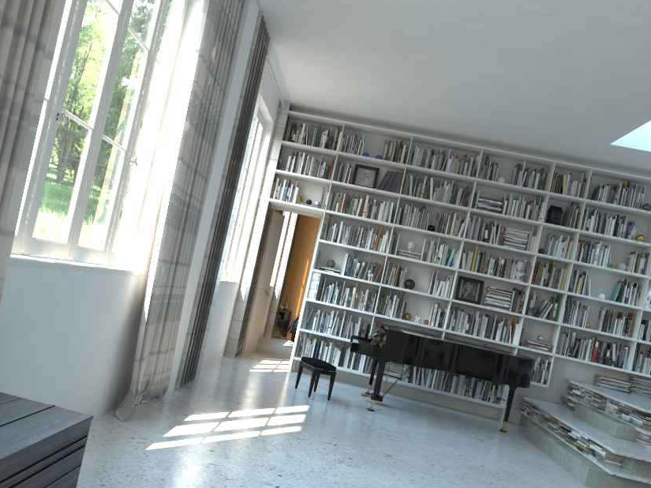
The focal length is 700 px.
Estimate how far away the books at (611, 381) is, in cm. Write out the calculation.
Edges: (593, 379), (630, 387)
Physical size ≈ 43.1 cm
Apparent size = √((630 - 593)² + (387 - 379)²) = 38 px
Distance from the camera = focal length · physical size / apparent size = 700 · 43.1 / 38 = 793.9 cm
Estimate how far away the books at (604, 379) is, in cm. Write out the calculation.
Edges: (594, 377), (629, 383)
Physical size ≈ 41.8 cm
Apparent size = √((629 - 594)² + (383 - 377)²) = 36 px
Distance from the camera = focal length · physical size / apparent size = 700 · 41.8 / 36 = 812.8 cm
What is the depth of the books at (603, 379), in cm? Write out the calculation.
Edges: (593, 377), (628, 384)
Physical size ≈ 40.9 cm
Apparent size = √((628 - 593)² + (384 - 377)²) = 36 px
Distance from the camera = focal length · physical size / apparent size = 700 · 40.9 / 36 = 795.3 cm
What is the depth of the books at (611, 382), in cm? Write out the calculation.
Edges: (594, 379), (630, 387)
Physical size ≈ 43.0 cm
Apparent size = √((630 - 594)² + (387 - 379)²) = 37 px
Distance from the camera = focal length · physical size / apparent size = 700 · 43.0 / 37 = 813.5 cm
